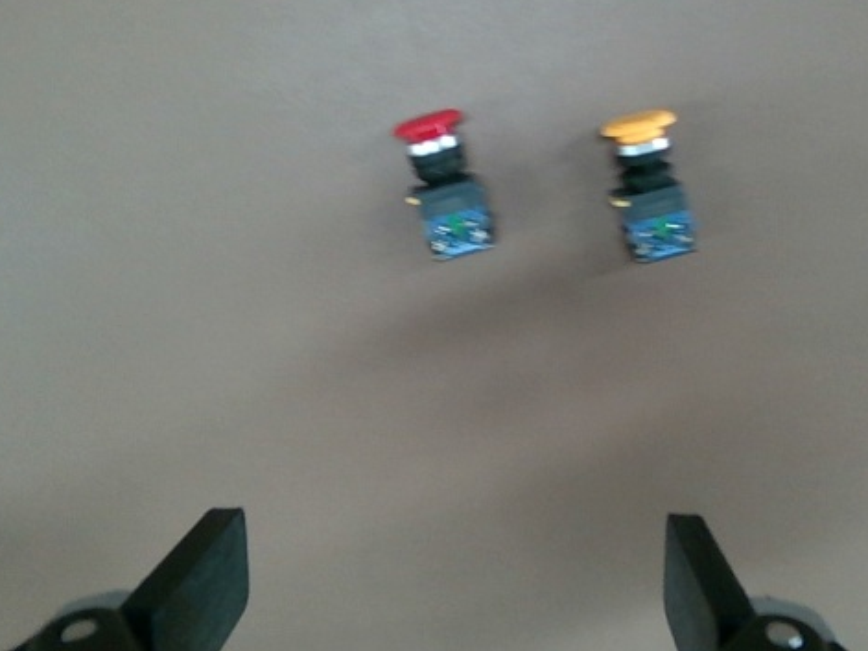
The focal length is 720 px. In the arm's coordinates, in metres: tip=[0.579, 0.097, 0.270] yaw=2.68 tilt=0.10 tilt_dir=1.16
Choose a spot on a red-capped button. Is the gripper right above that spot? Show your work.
Red-capped button: pixel (434, 126)
Spot straight below the gripper: (484, 273)
Error right in the image ≈ -0.024 m
Error up in the image ≈ 0.087 m
Image right, in the arm's axes = (cos(yaw), sin(yaw)) = (cos(2.68), sin(2.68)) = (-0.895, 0.445)
Image up, in the arm's axes = (-sin(yaw), cos(yaw)) = (-0.445, -0.895)
Move = error right · image right + error up · image up = -0.024 · (-0.895, 0.445) + 0.087 · (-0.445, -0.895) = (-0.017, -0.089) m
Goal = tip + move = (0.579, 0.097) + (-0.017, -0.089) = (0.562, 0.008) m
Length of the move = √((-0.017)² + (-0.089)²) = 0.091 m
Lined up (within 0.02 m)? 0.091 ≥ 0.02, so no
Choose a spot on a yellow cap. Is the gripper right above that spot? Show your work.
Yellow cap: pixel (634, 130)
Spot straight below the gripper: (484, 273)
Error right in the image ≈ 0.082 m
Error up in the image ≈ 0.083 m
Image right, in the arm's axes = (cos(yaw), sin(yaw)) = (cos(2.68), sin(2.68)) = (-0.895, 0.445)
Image up, in the arm's axes = (-sin(yaw), cos(yaw)) = (-0.445, -0.895)
Move = error right · image right + error up · image up = 0.082 · (-0.895, 0.445) + 0.083 · (-0.445, -0.895) = (-0.110, -0.038) m
Goal = tip + move = (0.579, 0.097) + (-0.110, -0.038) = (0.469, 0.059) m
Length of the move = √((-0.110)² + (-0.038)²) = 0.116 m
Lined up (within 0.02 m)? 0.116 ≥ 0.02, so no
